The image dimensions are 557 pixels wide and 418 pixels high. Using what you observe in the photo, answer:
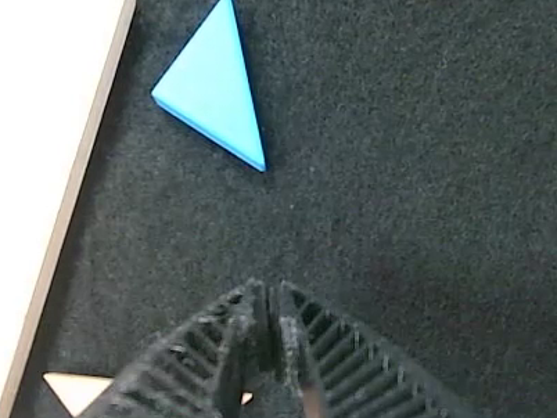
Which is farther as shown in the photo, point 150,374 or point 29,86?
point 29,86

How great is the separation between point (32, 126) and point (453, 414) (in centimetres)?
12.2

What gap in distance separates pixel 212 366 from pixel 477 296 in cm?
8.3

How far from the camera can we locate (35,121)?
16.1 centimetres

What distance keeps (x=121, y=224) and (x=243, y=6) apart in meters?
0.067

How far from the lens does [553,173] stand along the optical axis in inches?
6.52

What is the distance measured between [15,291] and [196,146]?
0.056m

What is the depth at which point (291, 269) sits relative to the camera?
0.529ft

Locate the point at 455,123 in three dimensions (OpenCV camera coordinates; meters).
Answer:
(0.048, -0.023, 0.168)

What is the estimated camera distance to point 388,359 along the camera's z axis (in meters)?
0.104

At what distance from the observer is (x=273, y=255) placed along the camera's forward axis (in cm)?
16.2

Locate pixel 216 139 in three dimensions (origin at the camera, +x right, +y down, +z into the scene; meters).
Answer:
(-0.016, -0.018, 0.161)

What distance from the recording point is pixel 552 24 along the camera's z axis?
0.568 ft

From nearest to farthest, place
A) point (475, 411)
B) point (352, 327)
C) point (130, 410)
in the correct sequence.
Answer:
point (130, 410), point (352, 327), point (475, 411)

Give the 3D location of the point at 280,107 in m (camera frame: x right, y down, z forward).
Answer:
(0.001, -0.027, 0.169)

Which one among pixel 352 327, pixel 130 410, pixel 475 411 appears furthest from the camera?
pixel 475 411

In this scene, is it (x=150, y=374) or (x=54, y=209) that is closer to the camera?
(x=150, y=374)

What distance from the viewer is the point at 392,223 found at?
6.43 inches

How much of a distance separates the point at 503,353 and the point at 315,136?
7.5 cm

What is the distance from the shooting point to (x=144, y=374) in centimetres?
10.2

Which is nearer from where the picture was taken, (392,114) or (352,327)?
(352,327)

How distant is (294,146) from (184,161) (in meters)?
0.029

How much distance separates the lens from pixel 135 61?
17.1 centimetres
